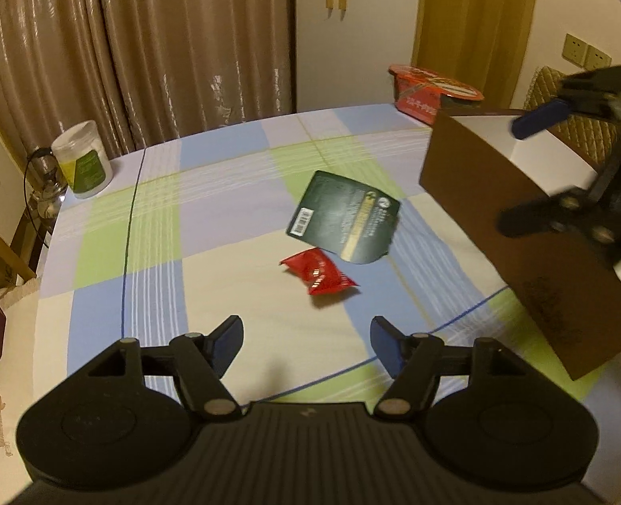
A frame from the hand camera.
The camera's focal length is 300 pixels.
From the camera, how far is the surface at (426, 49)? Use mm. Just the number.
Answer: 560
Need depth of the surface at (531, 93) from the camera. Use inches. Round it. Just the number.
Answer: 26
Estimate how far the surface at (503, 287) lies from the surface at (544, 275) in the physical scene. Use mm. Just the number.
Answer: 60
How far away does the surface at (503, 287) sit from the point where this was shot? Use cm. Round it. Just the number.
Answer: 29
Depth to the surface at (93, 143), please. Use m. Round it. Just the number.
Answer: 0.35
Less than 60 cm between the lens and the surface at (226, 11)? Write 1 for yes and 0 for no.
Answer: 0
